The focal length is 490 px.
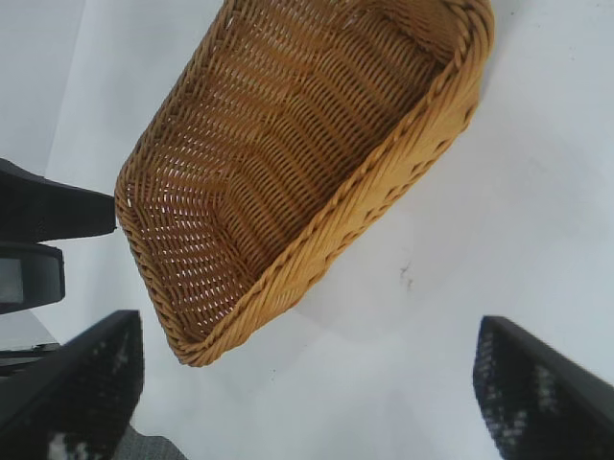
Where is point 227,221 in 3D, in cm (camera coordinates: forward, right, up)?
(42.2, -7.1, -0.2)

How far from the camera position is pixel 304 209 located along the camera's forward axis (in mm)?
371

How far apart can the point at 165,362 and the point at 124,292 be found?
9.9 cm

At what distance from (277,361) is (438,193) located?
176mm

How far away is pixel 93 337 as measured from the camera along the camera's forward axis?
100 mm

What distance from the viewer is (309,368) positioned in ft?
1.16

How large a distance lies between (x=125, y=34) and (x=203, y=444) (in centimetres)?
45.4

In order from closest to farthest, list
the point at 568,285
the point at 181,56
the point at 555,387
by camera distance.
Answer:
1. the point at 555,387
2. the point at 568,285
3. the point at 181,56

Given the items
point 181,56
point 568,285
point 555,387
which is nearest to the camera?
point 555,387

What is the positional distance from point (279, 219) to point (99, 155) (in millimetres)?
306

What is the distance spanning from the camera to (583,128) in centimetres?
26.2

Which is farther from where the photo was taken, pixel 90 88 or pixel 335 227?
pixel 90 88

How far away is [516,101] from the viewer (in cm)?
28.5

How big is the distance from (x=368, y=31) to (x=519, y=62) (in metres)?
0.11

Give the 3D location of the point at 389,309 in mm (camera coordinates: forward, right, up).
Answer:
(319, 51, -58)

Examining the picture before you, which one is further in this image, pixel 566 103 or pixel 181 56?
pixel 181 56

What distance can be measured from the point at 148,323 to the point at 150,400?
2.81 inches

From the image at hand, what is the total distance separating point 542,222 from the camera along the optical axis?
268mm

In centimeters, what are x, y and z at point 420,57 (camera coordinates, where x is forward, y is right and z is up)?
(32.4, 7.2, 10.6)

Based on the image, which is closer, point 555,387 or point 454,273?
point 555,387

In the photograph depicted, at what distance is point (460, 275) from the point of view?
29.3 cm

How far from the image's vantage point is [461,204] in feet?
0.98

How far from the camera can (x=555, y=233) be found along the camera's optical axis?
264 millimetres
